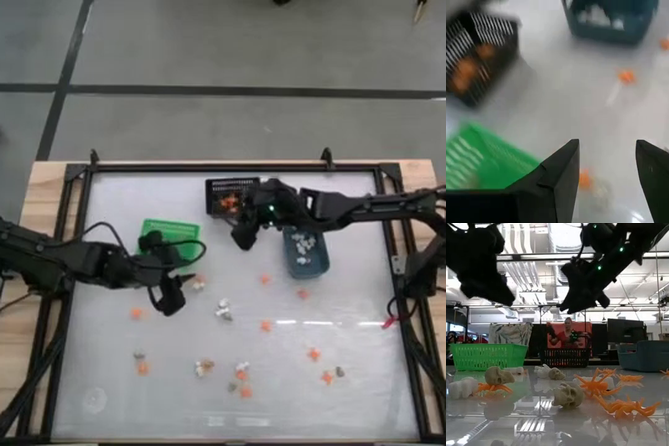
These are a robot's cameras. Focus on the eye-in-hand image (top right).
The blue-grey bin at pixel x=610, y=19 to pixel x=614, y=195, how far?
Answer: It's about 31.2 centimeters.
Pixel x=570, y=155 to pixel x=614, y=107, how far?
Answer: It's about 20.5 centimeters.
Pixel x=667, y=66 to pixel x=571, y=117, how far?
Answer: It's about 18.0 centimeters.
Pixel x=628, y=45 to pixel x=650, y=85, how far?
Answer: It's about 9.1 centimeters.
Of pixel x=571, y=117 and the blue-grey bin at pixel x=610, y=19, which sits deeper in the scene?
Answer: The blue-grey bin at pixel x=610, y=19 is further.
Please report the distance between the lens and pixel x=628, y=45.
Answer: It's roughly 33.4 centimeters from the lens.
